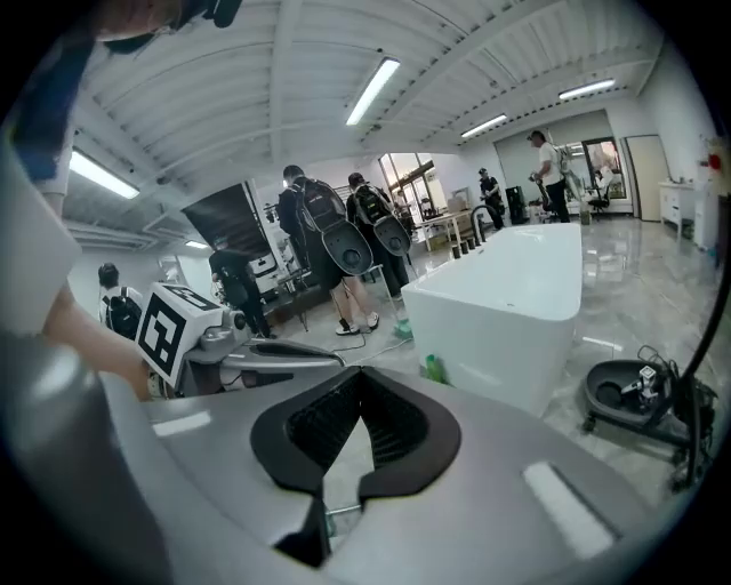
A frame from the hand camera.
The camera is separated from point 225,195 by 2.45 m.
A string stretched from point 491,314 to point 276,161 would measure 3.52 m.
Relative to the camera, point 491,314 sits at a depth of 0.47 m.
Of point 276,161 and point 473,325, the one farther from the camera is point 276,161.
